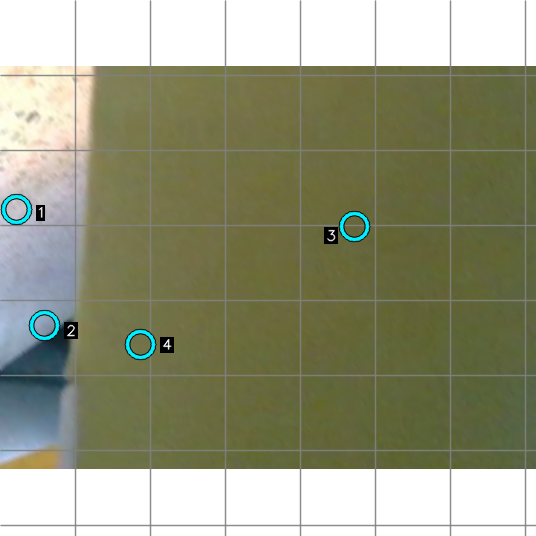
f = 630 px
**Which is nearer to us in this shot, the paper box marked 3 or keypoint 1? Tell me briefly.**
It's the paper box marked 3.

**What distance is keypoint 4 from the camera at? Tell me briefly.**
Roughly 49 mm.

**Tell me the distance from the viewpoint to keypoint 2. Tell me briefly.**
I'd estimate 634 mm.

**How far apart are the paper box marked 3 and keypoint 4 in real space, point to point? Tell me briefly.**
19 mm

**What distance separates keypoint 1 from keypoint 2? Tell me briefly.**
My estimate is 425 mm.

